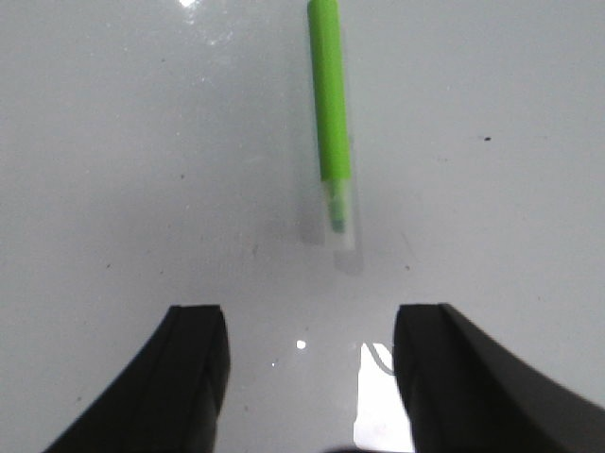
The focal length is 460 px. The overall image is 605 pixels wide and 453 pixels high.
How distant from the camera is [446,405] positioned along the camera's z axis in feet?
0.268

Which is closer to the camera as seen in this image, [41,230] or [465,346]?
[465,346]

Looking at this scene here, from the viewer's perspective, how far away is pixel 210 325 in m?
0.103

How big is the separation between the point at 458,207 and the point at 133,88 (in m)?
0.186

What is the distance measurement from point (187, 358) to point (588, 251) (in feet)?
0.732

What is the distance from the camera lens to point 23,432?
9.61 inches

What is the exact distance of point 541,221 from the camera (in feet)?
0.789

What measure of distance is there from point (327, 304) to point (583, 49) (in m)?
0.190

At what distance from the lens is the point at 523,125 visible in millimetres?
245

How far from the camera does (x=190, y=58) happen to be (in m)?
0.257

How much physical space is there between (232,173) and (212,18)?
87 mm

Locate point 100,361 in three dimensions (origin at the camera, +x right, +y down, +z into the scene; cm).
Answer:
(-10.4, 7.7, 24.5)

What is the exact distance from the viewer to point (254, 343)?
242 millimetres

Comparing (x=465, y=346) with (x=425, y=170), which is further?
(x=425, y=170)

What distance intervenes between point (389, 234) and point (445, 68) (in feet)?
0.308

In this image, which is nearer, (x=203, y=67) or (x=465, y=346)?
(x=465, y=346)

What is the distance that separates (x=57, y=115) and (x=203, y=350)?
21.5 centimetres

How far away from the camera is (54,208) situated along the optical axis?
25.3 cm

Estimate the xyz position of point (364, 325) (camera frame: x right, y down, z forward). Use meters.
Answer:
(0.034, 0.057, 0.240)

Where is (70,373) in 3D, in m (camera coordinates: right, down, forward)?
(-0.120, 0.082, 0.245)

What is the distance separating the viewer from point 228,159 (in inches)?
9.89
